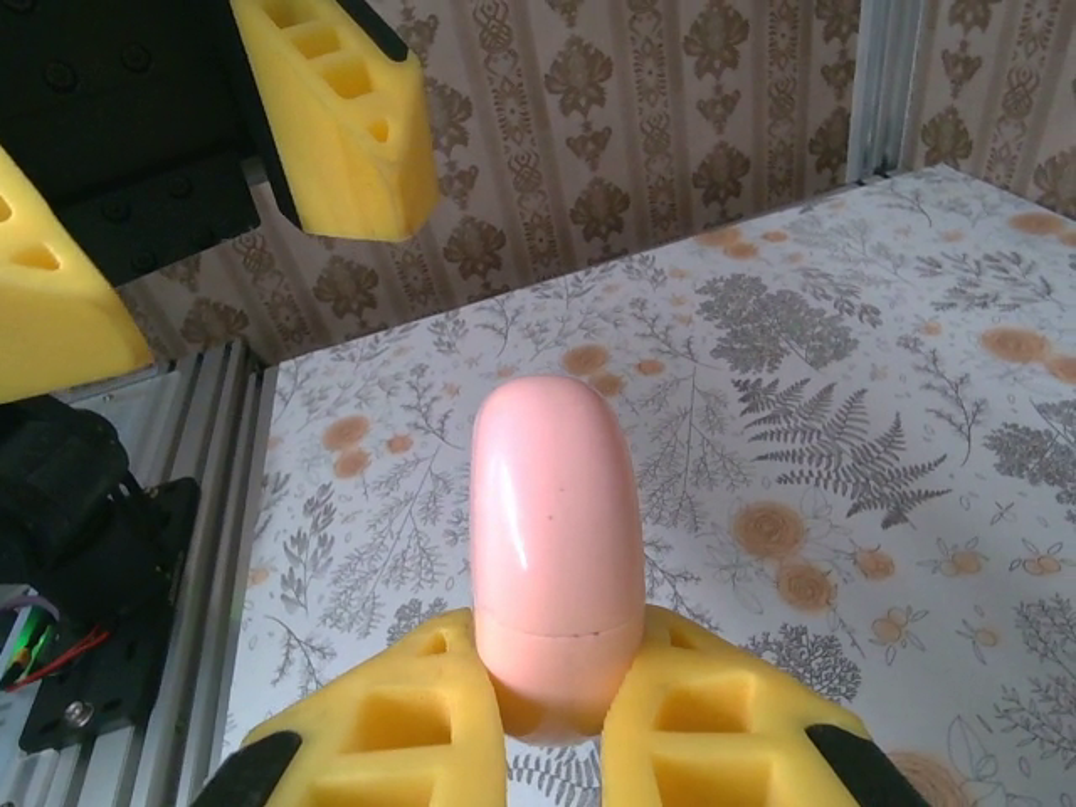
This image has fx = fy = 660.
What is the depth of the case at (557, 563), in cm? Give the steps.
Real size ≈ 3.8 cm
Opposite edges: (557, 377), (557, 710)
Size in the image = 710 − 377 = 333 px
Depth = focal length × real size ÷ size in the image = 660 × 3.8 ÷ 333 = 7.5 cm
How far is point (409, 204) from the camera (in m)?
0.131
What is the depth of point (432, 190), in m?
0.138
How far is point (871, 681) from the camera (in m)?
0.304
